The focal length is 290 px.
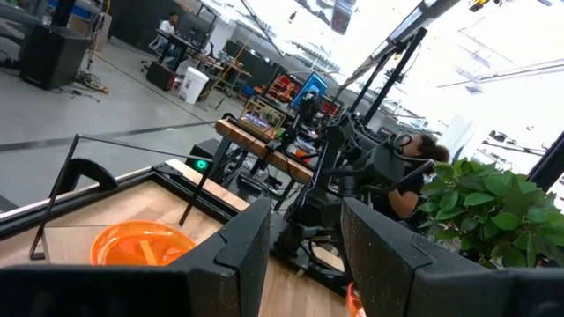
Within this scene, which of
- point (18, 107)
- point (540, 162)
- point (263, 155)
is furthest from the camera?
point (18, 107)

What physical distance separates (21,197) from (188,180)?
1387mm

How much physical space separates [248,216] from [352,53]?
4.876 metres

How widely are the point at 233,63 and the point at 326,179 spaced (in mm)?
4561

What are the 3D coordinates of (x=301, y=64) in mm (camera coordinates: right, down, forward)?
(295, -1587, 4722)

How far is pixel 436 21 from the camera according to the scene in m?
2.573

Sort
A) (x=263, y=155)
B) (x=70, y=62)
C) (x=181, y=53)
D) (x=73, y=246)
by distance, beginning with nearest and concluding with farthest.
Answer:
(x=73, y=246) → (x=263, y=155) → (x=70, y=62) → (x=181, y=53)

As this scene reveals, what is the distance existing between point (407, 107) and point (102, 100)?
4132 mm

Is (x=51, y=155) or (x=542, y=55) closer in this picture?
(x=51, y=155)

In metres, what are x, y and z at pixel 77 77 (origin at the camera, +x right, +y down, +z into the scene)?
(-2.485, -0.996, 3.404)

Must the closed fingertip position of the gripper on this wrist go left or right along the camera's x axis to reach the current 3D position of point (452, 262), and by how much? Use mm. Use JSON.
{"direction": "right", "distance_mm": 25}

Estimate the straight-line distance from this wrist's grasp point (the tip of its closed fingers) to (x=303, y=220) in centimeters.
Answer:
56.6

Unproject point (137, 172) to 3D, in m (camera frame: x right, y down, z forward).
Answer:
(-0.337, 0.027, 0.654)

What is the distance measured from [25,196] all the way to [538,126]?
15.989 ft

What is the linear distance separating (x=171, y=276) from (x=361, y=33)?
4.950 meters

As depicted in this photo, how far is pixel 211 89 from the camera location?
4935mm

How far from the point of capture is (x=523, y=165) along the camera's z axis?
3.501 metres

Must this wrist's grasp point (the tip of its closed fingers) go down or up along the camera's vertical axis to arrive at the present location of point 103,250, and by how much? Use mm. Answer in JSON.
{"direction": "down", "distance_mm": 98}

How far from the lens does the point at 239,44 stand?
4.785m

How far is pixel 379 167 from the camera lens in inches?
18.41

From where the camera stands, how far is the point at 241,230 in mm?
75

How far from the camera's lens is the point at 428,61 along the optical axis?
4.097 m

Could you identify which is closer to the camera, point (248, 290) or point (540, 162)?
point (248, 290)

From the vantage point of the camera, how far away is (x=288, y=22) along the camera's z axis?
4577mm

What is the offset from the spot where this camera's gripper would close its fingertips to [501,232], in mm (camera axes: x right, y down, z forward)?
(317, 90, 314)

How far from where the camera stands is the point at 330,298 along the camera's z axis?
25.12 inches

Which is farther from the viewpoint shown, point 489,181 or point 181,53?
point 181,53
